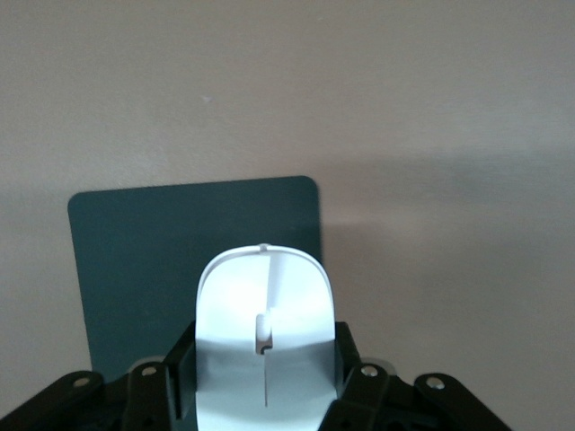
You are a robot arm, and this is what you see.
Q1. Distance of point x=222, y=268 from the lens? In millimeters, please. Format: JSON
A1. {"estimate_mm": 133}

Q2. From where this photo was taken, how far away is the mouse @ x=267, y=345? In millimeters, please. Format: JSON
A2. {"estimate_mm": 133}

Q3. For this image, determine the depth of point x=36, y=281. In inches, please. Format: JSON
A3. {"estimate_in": 9.2}

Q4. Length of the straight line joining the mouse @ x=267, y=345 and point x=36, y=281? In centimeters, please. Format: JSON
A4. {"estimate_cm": 19.1}

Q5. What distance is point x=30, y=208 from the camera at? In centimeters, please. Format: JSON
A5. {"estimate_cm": 22.7}

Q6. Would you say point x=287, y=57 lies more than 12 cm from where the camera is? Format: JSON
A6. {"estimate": true}

